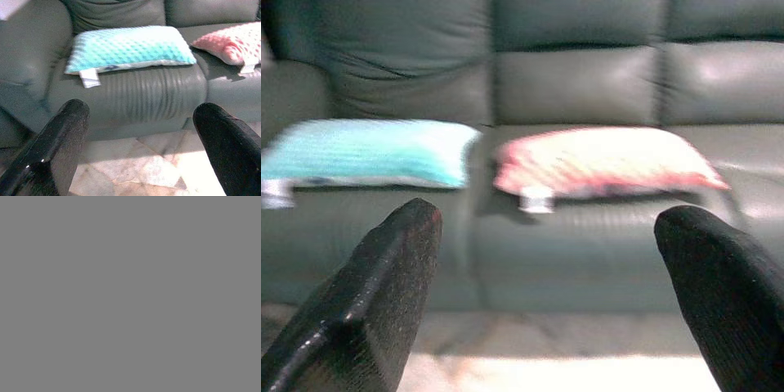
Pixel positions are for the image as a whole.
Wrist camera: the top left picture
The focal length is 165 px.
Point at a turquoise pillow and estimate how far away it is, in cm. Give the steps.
Pixel: (128, 47)
Opposite edges: (66, 64), (183, 37)
Apparent size = sqrt((183 - 66)^2 + (64 - 37)^2) = 120 px
True size: about 41.6 cm
Depth = focal length * true size / apparent size = 165 * 41.6 / 120 = 57.2 cm
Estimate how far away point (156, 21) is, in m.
0.88
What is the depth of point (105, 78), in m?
0.55
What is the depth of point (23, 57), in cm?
50.0
